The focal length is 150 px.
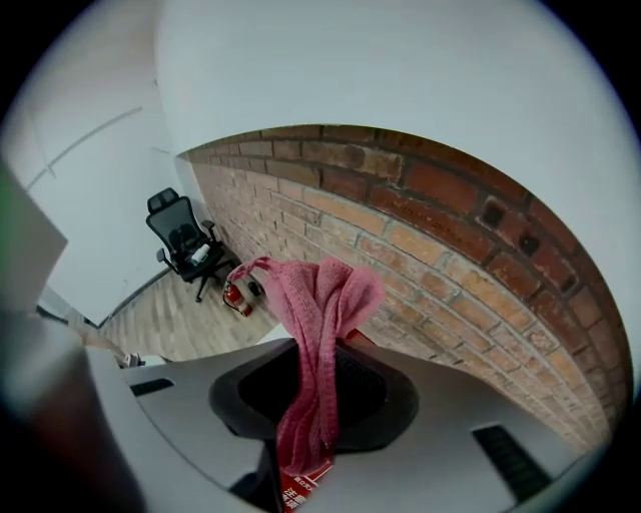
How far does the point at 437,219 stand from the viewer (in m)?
0.207

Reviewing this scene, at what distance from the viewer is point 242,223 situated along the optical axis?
91.7 cm

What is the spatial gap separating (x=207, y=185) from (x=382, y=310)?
1659 millimetres

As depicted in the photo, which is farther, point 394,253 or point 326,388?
point 394,253

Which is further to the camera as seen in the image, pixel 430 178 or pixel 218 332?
pixel 218 332

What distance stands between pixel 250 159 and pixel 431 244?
0.624m

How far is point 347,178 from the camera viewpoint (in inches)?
11.19

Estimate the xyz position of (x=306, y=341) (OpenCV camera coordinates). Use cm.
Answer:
(-0.6, 4.6, 8.5)

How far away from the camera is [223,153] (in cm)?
59.6

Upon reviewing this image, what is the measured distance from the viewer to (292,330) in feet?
0.308

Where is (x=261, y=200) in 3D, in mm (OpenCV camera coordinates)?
(-228, -266, 583)

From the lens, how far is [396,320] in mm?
403

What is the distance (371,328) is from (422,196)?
1.525ft

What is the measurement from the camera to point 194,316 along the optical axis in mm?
1437

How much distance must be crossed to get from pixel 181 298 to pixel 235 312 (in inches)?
36.43

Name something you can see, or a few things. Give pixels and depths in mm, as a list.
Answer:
- pink cloth (322, 331): 90 mm

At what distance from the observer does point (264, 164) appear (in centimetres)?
43.5

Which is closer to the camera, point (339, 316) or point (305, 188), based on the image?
point (339, 316)
